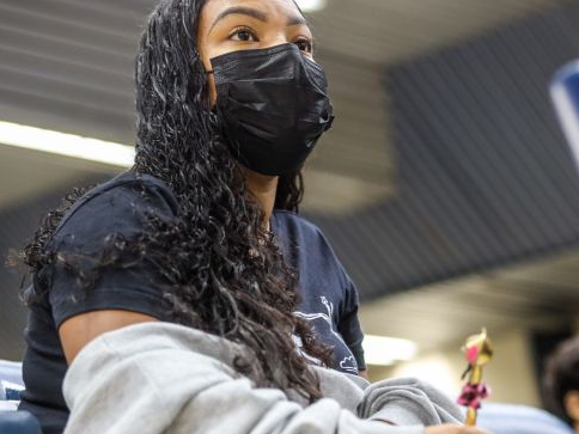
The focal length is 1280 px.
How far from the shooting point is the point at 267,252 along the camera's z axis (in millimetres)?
1881

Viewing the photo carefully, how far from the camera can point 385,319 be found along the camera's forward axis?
51.1ft

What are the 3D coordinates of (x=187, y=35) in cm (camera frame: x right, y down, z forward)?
(-16, -29, 205)

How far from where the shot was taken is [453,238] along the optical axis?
11.9 meters

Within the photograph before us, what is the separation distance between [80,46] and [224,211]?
789 cm

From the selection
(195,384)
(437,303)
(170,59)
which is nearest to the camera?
(195,384)

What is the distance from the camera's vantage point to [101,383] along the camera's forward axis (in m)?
1.44

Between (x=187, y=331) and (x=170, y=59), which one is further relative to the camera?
(x=170, y=59)

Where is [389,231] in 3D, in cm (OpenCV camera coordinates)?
(95, 14, 1223)

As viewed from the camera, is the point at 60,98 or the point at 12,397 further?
the point at 60,98

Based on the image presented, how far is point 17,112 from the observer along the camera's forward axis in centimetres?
1034

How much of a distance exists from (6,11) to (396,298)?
18.5ft

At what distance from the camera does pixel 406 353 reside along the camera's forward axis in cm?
1797

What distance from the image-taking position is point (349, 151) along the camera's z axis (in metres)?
11.4

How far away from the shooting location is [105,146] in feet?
36.9

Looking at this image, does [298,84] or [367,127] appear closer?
[298,84]

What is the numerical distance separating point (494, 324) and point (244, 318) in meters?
15.0

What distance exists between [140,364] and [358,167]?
1024 centimetres

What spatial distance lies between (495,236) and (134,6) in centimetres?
429

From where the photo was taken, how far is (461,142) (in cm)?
1073

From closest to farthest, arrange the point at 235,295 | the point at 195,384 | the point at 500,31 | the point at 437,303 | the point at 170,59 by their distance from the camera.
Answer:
the point at 195,384 → the point at 235,295 → the point at 170,59 → the point at 500,31 → the point at 437,303

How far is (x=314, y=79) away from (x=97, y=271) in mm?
583

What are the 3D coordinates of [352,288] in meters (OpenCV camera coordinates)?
(0.11, 0.13, 2.26)
